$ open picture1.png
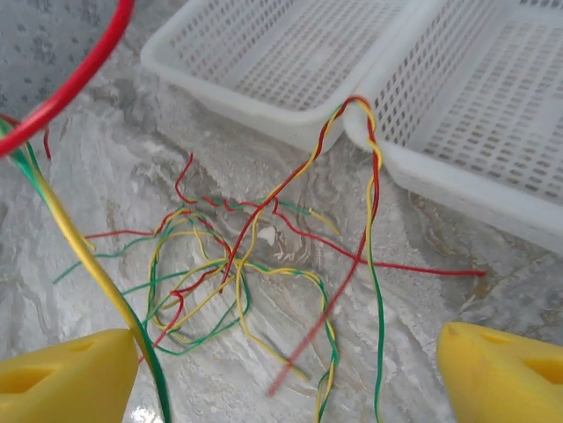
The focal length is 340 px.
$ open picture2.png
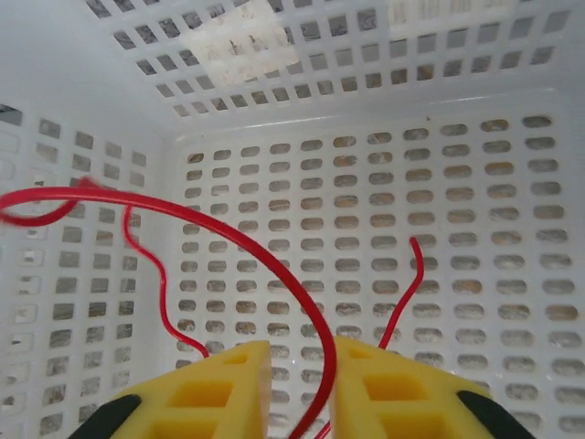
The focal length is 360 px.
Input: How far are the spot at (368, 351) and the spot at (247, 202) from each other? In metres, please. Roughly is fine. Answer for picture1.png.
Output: 0.19 metres
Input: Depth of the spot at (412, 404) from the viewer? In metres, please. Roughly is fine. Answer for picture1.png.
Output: 0.26 metres
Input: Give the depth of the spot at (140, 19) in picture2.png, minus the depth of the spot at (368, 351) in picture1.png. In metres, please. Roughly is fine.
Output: -0.15 metres
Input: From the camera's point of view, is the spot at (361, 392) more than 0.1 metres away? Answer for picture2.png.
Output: no
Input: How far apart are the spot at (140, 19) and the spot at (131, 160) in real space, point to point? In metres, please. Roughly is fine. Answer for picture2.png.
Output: 0.07 metres
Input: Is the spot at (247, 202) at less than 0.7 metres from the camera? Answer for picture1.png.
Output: yes
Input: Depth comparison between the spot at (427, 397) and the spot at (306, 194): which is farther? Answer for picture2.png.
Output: the spot at (306, 194)
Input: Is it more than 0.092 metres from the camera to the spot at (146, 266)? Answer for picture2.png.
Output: yes
